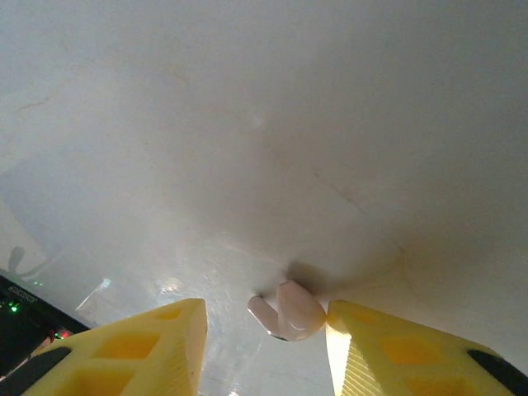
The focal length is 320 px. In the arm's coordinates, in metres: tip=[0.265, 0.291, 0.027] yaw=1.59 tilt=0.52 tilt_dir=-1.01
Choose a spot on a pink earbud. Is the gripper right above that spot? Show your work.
Pink earbud: pixel (299, 317)
Going straight down, the gripper lands at: (272, 304)
Offset right in the image ≈ 0.009 m
Offset up in the image ≈ 0.002 m
Image right, in the arm's axes = (cos(yaw), sin(yaw)) = (cos(1.59), sin(1.59)) = (-0.019, 1.000)
Image up, in the arm's axes = (-sin(yaw), cos(yaw)) = (-1.000, -0.019)
Move = offset right × image right + offset up × image up = 0.009 × (-0.019, 1.000) + 0.002 × (-1.000, -0.019) = (-0.002, 0.009) m
Target = tip + move = (0.265, 0.291) + (-0.002, 0.009) = (0.263, 0.300) m
Distance to move = √((-0.002)² + 0.009²) = 0.009 m
Lined up (within 0.02 m)? 0.009 < 0.02, so yes
